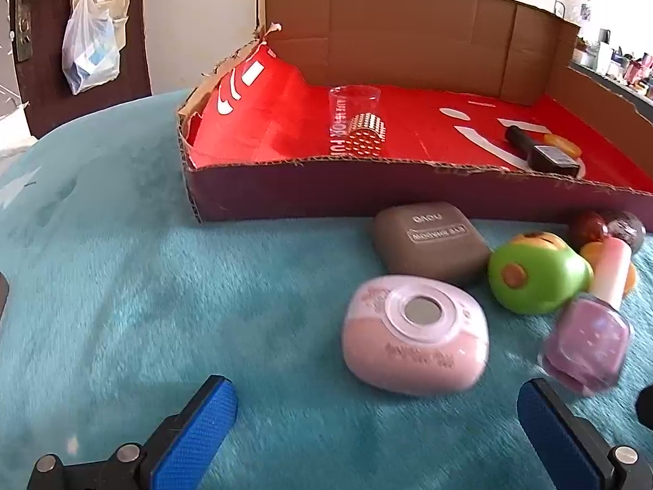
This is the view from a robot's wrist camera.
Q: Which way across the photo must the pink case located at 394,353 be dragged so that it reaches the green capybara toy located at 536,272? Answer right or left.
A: right
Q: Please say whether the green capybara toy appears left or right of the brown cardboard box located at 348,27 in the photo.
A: right
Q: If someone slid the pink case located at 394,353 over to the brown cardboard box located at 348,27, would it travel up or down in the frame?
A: up
